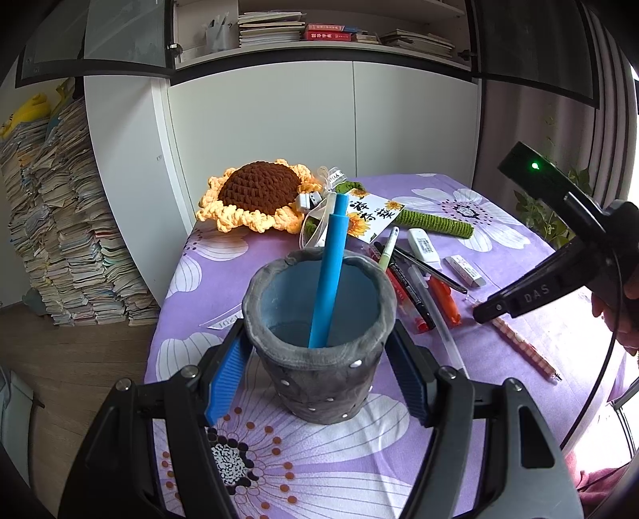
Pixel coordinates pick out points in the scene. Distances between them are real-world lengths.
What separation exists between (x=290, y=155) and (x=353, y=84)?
0.286 m

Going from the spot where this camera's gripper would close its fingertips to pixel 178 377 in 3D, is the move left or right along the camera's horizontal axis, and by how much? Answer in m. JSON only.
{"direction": "left", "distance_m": 0.052}

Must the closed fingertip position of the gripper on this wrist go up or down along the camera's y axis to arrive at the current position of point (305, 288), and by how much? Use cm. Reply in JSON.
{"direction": "up", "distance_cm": 1.9}

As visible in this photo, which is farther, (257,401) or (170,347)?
(170,347)

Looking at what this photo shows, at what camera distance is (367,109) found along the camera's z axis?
624 mm

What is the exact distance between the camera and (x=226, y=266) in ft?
0.966

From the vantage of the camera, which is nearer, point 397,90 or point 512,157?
point 512,157

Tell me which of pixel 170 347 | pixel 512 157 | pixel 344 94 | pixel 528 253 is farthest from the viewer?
pixel 344 94

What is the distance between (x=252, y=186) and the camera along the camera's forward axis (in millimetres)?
328

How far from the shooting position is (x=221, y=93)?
501 mm

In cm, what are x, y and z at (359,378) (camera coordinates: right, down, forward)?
(1.7, 5.3, 10.1)

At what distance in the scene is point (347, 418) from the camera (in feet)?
0.458

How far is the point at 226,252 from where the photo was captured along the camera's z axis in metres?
0.321

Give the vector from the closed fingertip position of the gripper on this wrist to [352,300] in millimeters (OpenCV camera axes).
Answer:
(17, -13, 2)

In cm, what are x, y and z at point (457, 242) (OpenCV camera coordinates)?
(19.6, -2.7, 31.3)

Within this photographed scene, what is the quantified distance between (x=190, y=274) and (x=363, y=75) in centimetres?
68.3

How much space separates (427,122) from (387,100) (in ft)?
0.568

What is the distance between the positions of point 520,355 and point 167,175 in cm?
77.4

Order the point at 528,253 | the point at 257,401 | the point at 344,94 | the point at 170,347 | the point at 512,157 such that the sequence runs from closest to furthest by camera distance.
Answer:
the point at 512,157 → the point at 257,401 → the point at 170,347 → the point at 528,253 → the point at 344,94

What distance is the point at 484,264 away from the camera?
0.880 feet

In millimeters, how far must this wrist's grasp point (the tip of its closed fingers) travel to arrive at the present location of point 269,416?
87

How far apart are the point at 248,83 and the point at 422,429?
2.449ft

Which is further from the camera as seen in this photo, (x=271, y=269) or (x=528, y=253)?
(x=528, y=253)

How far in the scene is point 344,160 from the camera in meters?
0.709

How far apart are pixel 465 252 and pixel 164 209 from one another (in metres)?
0.716

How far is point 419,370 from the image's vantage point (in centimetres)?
7.7

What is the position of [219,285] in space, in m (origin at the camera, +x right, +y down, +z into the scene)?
(-0.118, 0.029, 0.266)
